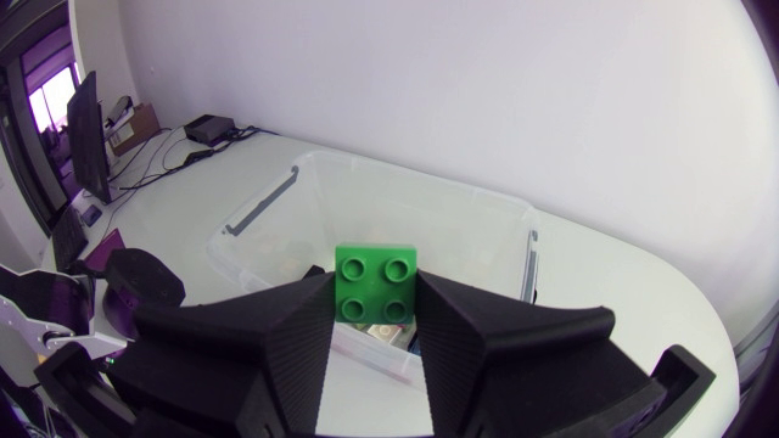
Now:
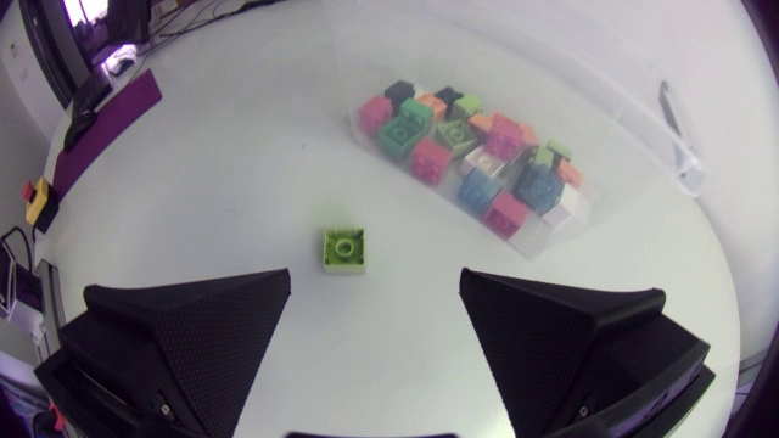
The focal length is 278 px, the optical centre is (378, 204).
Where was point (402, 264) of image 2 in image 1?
[332, 414]
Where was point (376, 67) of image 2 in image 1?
hidden
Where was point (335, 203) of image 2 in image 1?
hidden
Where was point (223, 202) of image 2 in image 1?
hidden
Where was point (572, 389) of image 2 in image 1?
on the gripper
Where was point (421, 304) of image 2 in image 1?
out of view
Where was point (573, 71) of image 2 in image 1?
[450, 234]
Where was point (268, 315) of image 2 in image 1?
on the gripper
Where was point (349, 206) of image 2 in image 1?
hidden
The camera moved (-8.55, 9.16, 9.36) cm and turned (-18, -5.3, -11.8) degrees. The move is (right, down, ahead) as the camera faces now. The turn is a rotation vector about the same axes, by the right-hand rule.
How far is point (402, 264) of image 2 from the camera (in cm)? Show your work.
Same point in image 1: (332, 414)
Lens distortion: too large to triangulate
Estimated depth ≈ 22.3 cm
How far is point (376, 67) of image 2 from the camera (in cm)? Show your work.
Same point in image 1: hidden, so can't triangulate
Estimated depth ≈ 18.3 cm
